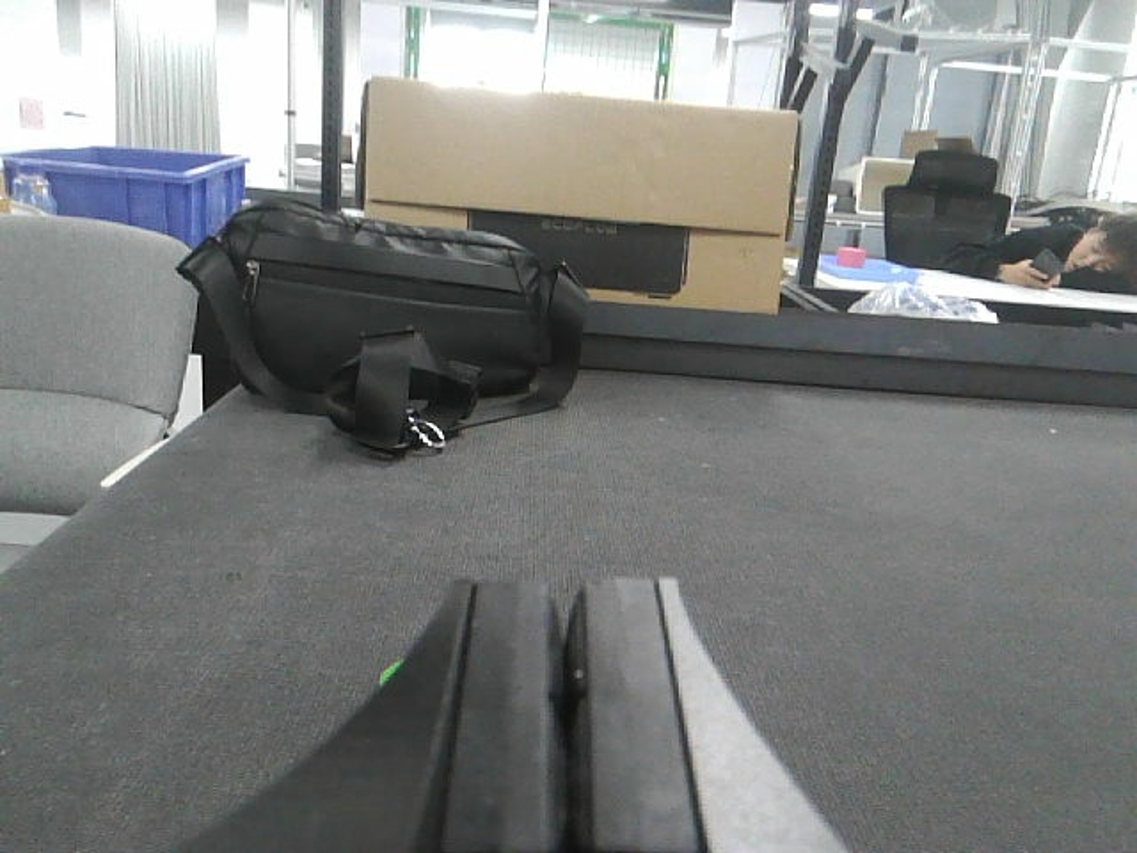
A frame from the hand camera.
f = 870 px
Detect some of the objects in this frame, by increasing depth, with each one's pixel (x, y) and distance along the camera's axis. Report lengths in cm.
1. black sling bag: [407, 338], 68.5 cm
2. cardboard box: [663, 203], 91.2 cm
3. gray fabric chair: [96, 317], 114.7 cm
4. blue plastic crate: [185, 196], 142.3 cm
5. smartphone: [1047, 262], 220.4 cm

